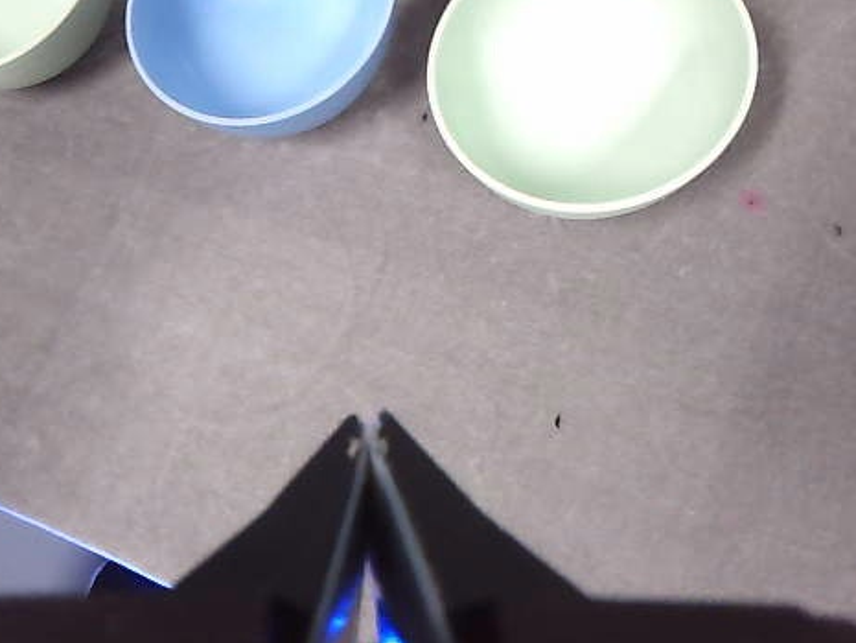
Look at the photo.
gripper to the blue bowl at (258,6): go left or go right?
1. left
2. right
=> 1
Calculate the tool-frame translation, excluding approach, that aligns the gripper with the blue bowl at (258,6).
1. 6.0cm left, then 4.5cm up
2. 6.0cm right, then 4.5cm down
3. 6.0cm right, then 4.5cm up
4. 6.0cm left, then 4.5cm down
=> 1
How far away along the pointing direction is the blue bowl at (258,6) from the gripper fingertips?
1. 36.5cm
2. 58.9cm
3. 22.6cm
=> 1
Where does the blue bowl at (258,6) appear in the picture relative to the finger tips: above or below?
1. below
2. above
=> 2
